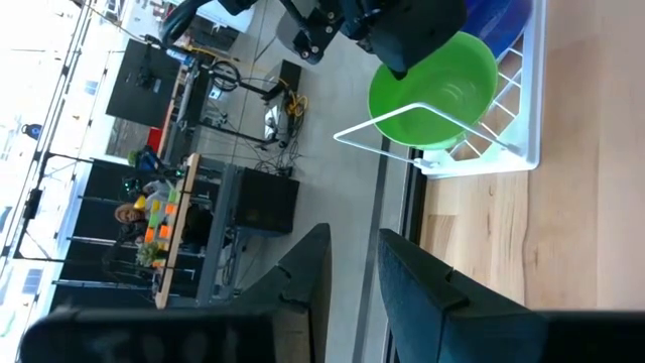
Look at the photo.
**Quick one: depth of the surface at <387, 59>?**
0.24 meters

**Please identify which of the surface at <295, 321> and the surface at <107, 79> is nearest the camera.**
the surface at <295, 321>

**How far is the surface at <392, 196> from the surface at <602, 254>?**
1.50 meters

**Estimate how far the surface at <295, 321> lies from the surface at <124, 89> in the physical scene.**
3.10 meters

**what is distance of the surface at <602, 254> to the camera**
0.25 meters

